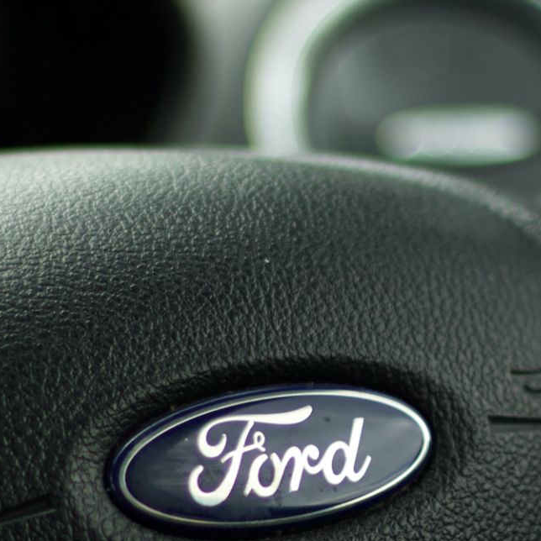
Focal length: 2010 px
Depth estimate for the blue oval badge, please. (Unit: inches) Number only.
13.3
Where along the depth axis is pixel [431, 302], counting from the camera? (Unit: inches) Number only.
14.2
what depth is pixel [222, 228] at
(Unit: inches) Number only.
14.0
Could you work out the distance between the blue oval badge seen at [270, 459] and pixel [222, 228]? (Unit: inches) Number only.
1.8
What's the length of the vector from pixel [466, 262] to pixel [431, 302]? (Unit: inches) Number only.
0.6
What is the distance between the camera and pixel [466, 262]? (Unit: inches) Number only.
14.6
